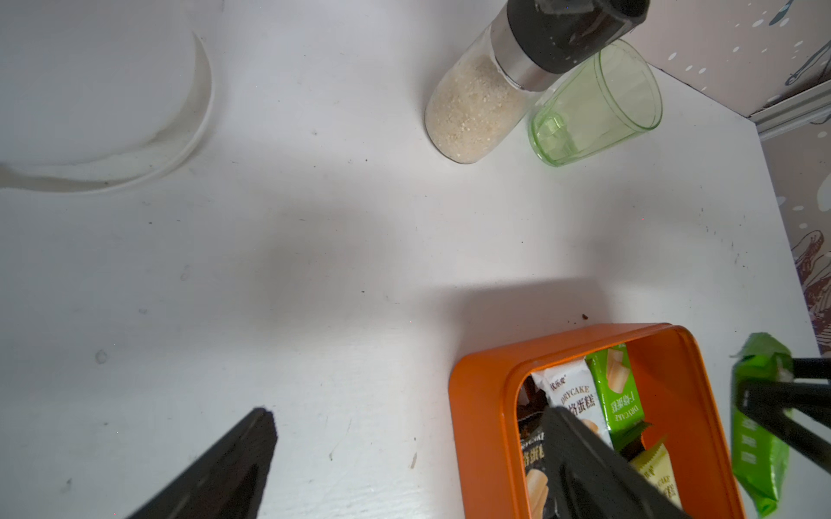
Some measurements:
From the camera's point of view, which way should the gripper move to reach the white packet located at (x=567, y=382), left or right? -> right
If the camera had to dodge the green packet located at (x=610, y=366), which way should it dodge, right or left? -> left
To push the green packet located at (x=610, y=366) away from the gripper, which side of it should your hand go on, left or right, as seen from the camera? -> left
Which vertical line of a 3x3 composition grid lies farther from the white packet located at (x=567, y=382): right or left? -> left
